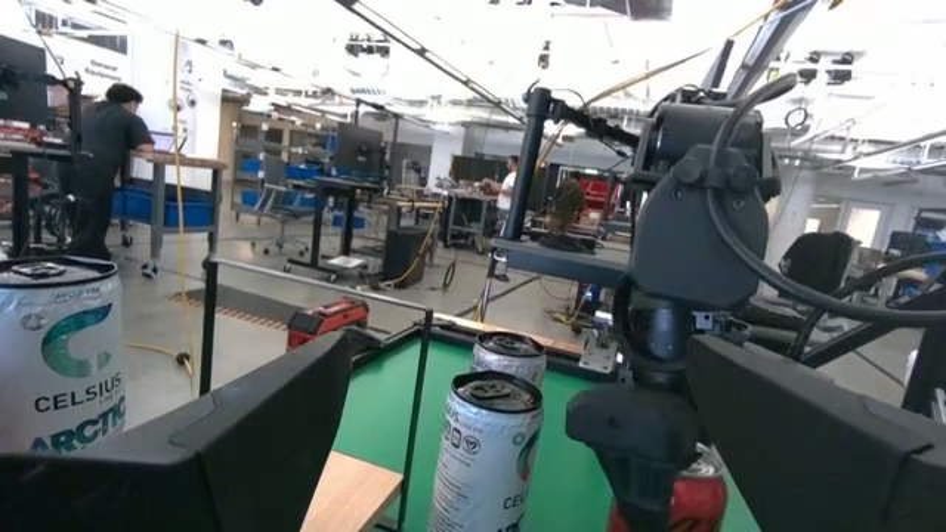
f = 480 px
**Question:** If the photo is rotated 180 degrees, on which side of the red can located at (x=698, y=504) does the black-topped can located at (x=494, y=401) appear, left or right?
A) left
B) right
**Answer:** B

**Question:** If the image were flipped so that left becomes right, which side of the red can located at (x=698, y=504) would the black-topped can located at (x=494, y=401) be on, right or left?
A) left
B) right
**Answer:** B

